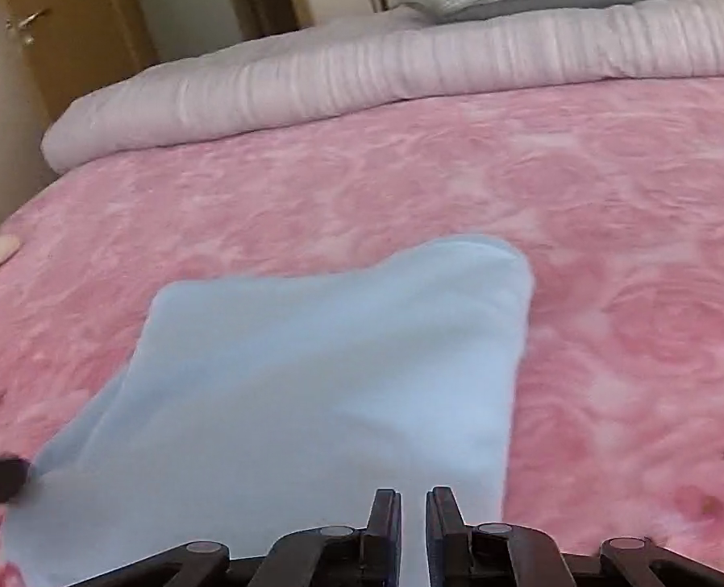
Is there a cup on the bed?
No, there isn't.

Along the viewing direction, how far away is the rolled lilac duvet seen at column 487, row 51, in inches? Tell me briefly.
Approximately 30.9 inches.

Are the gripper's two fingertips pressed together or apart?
The two fingertips are slightly apart, with a gap between them.

How much distance separates the camera from the spot at column 513, row 310, in inches? Tell me briefly.
That's 12.3 inches.

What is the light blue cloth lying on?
It is lying on a pink patterned bed cover.

Note to self: check how much farther the spot at column 197, row 163 is from the camera than the spot at column 541, row 25. Report lengths in inches. Tell me briefly.
It's 6.1 inches farther away.

